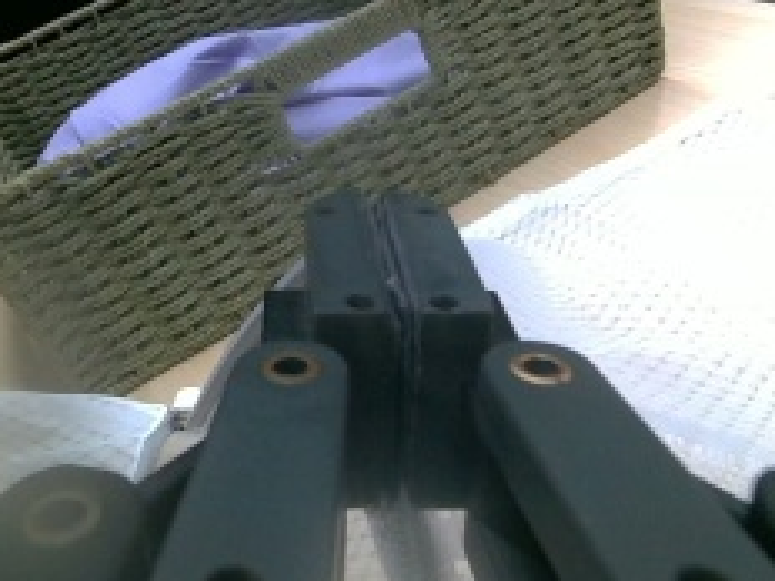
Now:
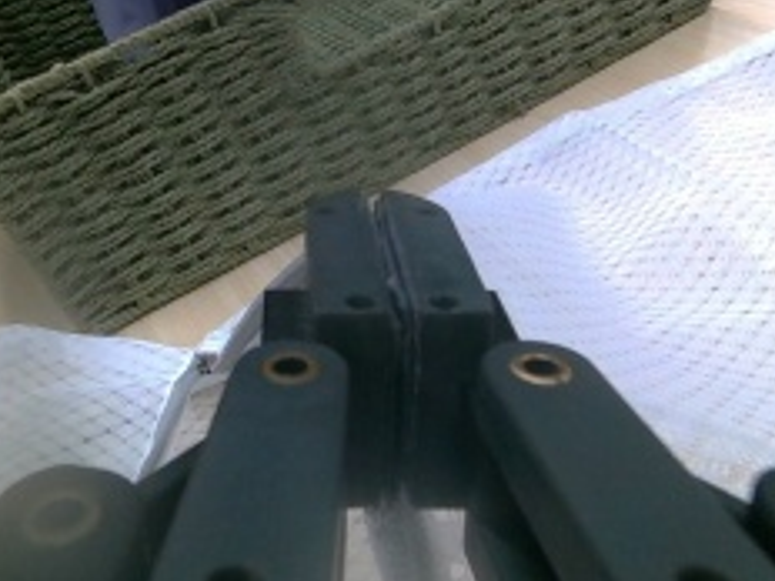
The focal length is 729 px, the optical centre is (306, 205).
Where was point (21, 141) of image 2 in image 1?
[28, 224]
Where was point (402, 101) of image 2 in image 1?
[379, 175]
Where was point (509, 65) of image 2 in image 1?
[477, 137]
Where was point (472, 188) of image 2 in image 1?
hidden
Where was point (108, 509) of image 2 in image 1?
on the gripper
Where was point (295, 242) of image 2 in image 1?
hidden
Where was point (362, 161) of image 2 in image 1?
hidden
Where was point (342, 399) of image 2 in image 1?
on the gripper
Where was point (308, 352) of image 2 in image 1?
on the gripper
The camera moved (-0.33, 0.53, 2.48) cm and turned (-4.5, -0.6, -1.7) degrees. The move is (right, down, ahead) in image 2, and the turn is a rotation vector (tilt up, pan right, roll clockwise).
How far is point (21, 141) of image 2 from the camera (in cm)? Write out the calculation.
Match in image 1: (28, 224)
Lens distortion: small
Without the rotation = (28, 224) rotated by (4.5, 0.6, 1.7) degrees = (37, 159)
Shift in y = 159 − 141 = 18 px
Pixels from centre = 159 − 205 = -46 px
Depth = (focal length × move down − pixels from centre × move ahead) ÷ shift = (729 × 0.53 − (-46) × 2.48) ÷ 18 = (386.37 − (-114.08)) ÷ 18 = 500.45 ÷ 18 = 27.8 cm
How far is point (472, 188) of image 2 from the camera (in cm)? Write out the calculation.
Match in image 1: hidden, so can't triangulate
Depth ≈ 33.6 cm
